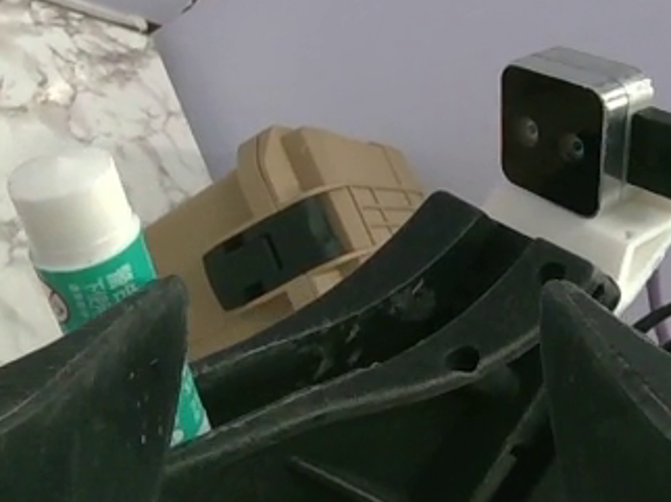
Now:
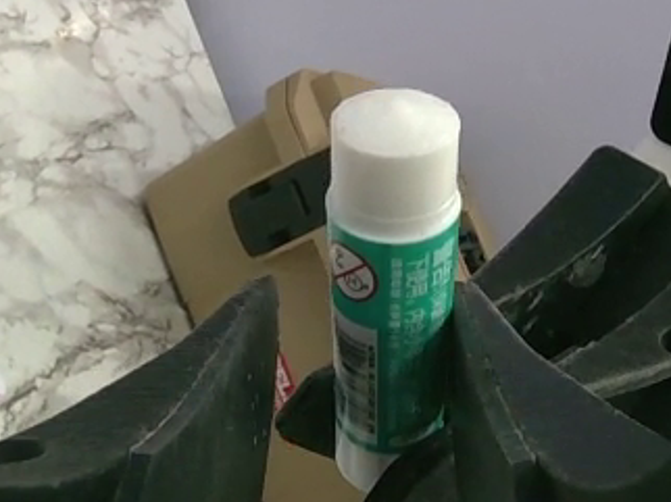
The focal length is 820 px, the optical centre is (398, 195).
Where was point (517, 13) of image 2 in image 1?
[485, 65]
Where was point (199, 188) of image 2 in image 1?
[174, 245]
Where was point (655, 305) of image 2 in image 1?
moved
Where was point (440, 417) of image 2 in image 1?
moved
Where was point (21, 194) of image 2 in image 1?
out of view
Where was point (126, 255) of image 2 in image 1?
hidden
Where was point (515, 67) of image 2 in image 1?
[485, 117]
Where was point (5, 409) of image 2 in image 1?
out of view
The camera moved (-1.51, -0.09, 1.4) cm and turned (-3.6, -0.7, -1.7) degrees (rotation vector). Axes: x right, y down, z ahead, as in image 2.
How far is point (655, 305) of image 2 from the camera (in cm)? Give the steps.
Same point in image 1: it moved, so can't triangulate
Depth ≈ 18.4 cm
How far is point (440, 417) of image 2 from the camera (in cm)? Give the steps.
Same point in image 1: it moved, so can't triangulate
Depth ≈ 14.0 cm
